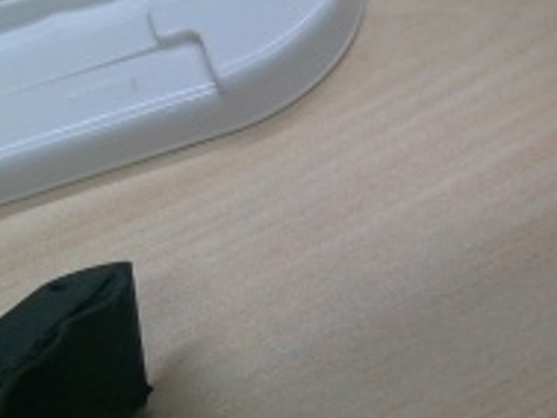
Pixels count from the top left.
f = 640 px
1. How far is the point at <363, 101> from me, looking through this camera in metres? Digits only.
0.127
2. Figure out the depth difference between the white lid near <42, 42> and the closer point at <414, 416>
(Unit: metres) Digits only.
0.041
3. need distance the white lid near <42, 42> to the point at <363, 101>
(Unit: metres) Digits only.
0.064
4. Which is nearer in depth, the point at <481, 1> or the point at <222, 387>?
point at <222, 387>
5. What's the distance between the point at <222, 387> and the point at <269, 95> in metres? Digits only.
0.055
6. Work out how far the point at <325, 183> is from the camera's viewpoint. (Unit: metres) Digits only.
0.118
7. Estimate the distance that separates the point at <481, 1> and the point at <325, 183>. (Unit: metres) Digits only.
0.058
